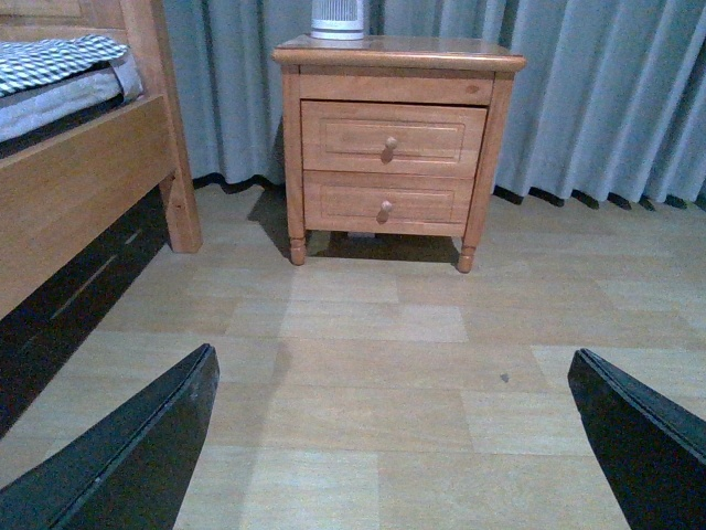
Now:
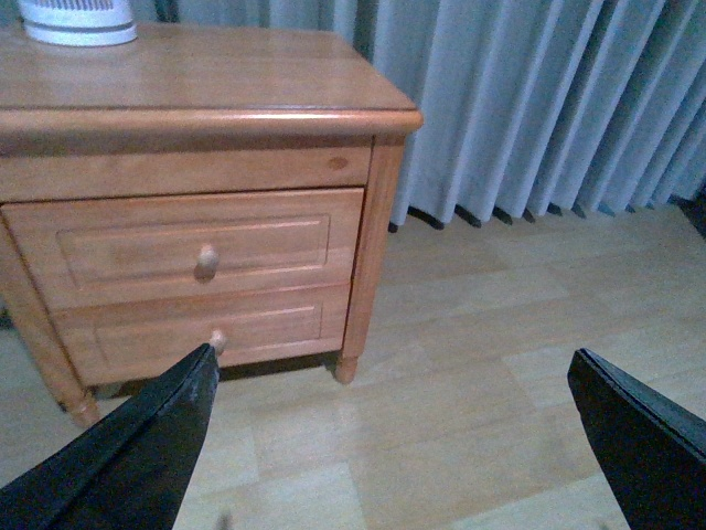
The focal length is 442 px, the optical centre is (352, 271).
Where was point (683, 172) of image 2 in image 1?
out of view
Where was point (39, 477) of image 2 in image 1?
on the gripper
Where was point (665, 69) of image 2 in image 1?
out of view
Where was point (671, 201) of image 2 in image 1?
out of view
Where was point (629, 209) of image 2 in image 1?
out of view
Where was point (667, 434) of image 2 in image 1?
on the gripper
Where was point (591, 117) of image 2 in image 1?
out of view
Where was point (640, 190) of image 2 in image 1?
out of view
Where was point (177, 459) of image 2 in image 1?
on the gripper
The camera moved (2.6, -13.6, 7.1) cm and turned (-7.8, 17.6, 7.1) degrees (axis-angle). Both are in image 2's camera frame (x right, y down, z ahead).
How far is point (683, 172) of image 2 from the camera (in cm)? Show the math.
Same point in image 1: out of view, so can't triangulate
Depth by eye ≈ 139.0 cm
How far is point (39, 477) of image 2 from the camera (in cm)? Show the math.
Same point in image 1: it moves with the camera, so can't triangulate
Depth by eye ≈ 6.1 cm
